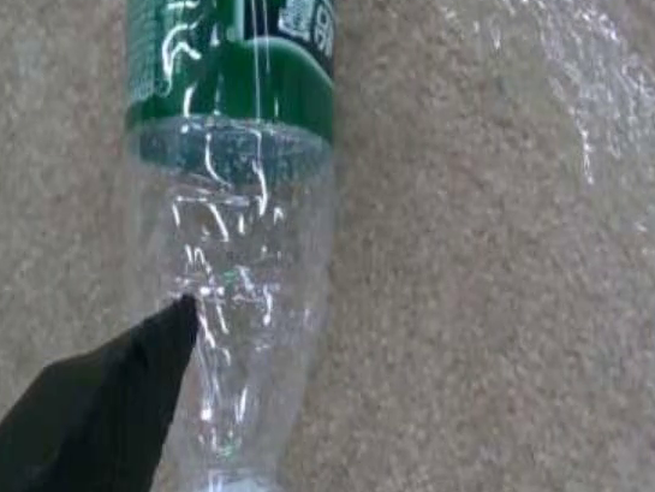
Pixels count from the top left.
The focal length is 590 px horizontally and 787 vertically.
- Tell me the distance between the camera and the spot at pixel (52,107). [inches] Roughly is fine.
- 9 inches
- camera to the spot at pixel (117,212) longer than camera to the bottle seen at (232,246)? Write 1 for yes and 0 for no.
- 1
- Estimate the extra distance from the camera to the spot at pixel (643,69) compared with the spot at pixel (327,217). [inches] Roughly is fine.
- 1 inch
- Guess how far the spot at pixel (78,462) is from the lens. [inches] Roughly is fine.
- 3 inches
